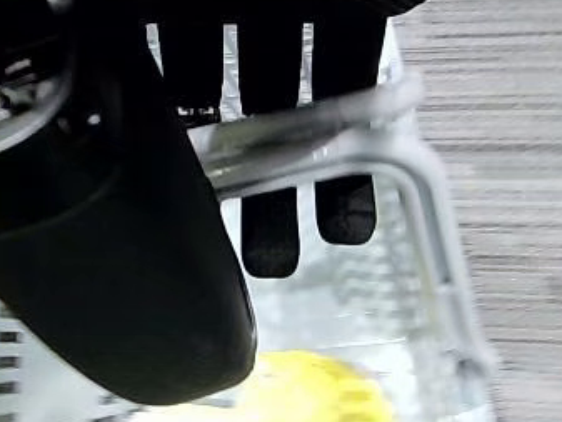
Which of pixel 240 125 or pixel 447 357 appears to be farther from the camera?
pixel 447 357

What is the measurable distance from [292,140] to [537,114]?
774mm

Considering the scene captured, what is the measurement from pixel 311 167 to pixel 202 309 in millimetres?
40

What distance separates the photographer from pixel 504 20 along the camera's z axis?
85.4 cm

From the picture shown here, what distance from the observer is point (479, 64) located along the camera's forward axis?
0.813 meters

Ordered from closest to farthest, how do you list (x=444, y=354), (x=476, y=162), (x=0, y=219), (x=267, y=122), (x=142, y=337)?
1. (x=0, y=219)
2. (x=142, y=337)
3. (x=267, y=122)
4. (x=444, y=354)
5. (x=476, y=162)

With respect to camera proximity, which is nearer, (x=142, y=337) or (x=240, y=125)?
(x=142, y=337)

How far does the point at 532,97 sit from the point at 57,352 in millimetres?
839

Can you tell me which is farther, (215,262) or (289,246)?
(289,246)

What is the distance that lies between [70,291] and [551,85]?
86.7cm

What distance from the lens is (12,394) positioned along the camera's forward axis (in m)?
0.282

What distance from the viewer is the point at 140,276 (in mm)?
69

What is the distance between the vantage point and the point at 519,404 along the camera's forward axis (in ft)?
1.961

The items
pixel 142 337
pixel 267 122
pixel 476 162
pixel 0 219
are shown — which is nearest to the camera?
pixel 0 219

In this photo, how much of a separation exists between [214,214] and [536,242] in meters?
0.691

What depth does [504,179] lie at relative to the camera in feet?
2.372

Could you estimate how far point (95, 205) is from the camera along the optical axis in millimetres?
58

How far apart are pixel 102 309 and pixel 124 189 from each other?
21 millimetres

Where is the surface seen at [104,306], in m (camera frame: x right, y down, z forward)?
(-0.025, 0.013, 0.070)

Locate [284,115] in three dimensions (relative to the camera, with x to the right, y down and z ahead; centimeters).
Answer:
(0.0, -1.9, 10.1)

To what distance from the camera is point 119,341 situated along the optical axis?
2.97 inches

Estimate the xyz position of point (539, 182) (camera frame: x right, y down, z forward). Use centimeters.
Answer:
(34.6, -4.0, 72.0)

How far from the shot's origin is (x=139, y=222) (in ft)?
0.208
